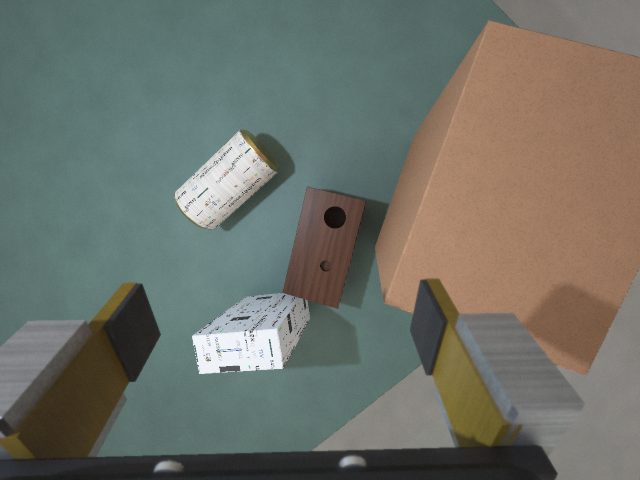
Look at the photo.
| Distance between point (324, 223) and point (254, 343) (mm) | 151 |
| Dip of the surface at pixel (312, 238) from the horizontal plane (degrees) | 0 |
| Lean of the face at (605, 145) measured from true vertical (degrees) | 90 |
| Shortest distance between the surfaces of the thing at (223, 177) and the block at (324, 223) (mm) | 45 |
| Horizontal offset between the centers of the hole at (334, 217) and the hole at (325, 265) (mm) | 58 |
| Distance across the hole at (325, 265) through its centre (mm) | 14 |
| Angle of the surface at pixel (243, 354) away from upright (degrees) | 90 |
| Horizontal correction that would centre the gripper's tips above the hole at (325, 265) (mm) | 40 |
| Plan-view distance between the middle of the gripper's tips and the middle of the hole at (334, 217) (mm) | 25 |
